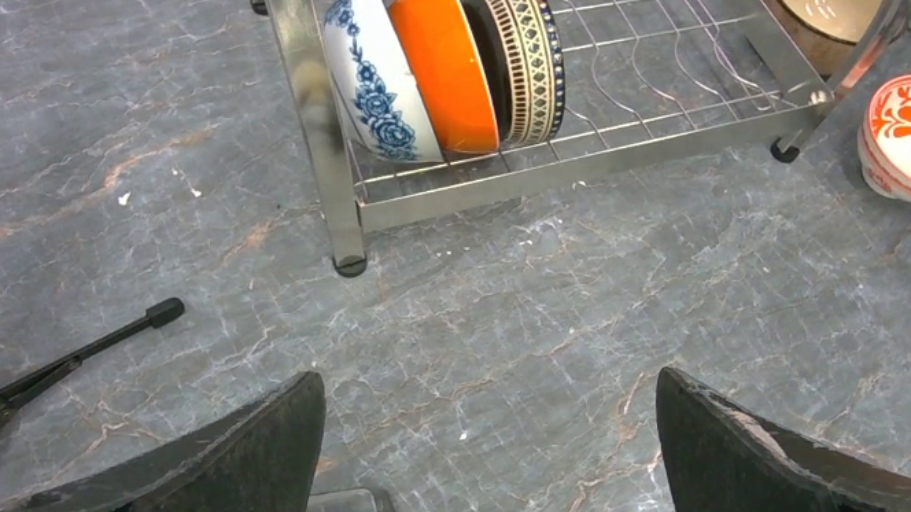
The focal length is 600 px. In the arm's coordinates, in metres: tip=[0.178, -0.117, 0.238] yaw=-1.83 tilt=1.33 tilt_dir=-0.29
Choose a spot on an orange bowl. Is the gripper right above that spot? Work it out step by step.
Orange bowl: pixel (428, 19)
Spot straight below the gripper: (443, 506)
Error right in the picture: about -0.022 m
Error up in the picture: about 0.240 m
Picture right, in the arm's axes = (cos(yaw), sin(yaw)) = (cos(-1.83), sin(-1.83)) = (-0.256, -0.967)
Picture up, in the arm's axes = (-sin(yaw), cos(yaw)) = (0.967, -0.256)
Move = error right * picture right + error up * picture up = -0.022 * (-0.256, -0.967) + 0.240 * (0.967, -0.256) = (0.238, -0.040) m
Goal = tip + move = (0.178, -0.117) + (0.238, -0.040) = (0.416, -0.157) m
Distance to move = sqrt(0.238^2 + (-0.040)^2) = 0.241 m
Lined up (within 0.02 m)? 0.241 >= 0.02, so no
